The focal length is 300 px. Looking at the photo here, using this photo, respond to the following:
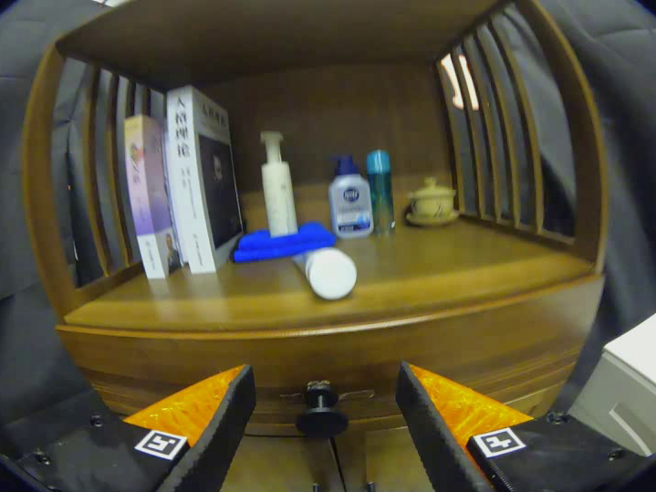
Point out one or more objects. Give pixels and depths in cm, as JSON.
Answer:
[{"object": "wooden cabinet", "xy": [324, 341], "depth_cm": 19.4}, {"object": "pump bottle", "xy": [278, 186], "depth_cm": 42.1}, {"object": "blue cloth", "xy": [282, 243], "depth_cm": 38.5}, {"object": "white tube", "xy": [327, 270], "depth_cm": 22.2}, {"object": "lidded cup", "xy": [432, 201], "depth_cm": 43.5}]

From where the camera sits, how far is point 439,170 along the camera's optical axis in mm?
513

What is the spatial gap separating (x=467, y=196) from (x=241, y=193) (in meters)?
0.404

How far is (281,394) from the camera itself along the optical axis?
20.3 cm

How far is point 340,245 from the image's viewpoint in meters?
0.407

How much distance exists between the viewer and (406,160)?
0.510m

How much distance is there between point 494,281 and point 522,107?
0.813ft

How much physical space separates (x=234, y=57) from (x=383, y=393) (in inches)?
21.88

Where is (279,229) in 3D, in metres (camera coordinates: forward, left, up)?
(0.432, 0.071, 0.028)

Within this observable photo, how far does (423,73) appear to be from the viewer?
1.539 feet

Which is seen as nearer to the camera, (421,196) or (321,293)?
(321,293)

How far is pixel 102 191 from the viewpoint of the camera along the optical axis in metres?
0.313

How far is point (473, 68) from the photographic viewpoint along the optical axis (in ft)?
1.113

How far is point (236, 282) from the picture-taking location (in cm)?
30.0

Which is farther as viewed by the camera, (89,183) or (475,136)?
(475,136)

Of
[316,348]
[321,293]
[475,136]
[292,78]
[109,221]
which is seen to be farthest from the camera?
[292,78]

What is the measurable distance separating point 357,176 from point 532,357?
1.134 feet

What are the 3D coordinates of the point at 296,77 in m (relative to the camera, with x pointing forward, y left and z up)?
(0.472, 0.060, 0.361)
